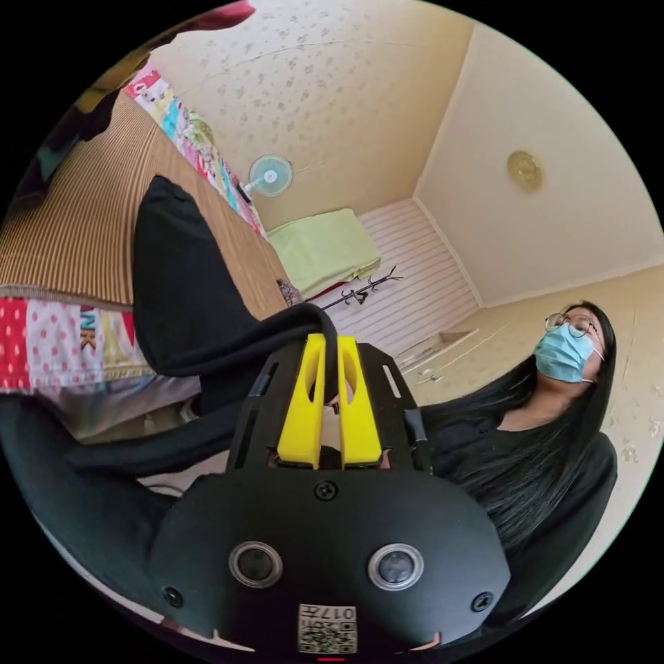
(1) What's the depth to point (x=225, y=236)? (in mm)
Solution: ~636 millimetres.
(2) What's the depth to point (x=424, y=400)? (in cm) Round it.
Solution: ~109 centimetres.
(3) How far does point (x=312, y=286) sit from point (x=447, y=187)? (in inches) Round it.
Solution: ~93 inches.
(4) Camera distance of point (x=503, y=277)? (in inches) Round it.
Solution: ~74 inches.
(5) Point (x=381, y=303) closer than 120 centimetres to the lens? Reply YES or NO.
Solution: NO.
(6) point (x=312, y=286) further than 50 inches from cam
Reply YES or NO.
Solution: YES.
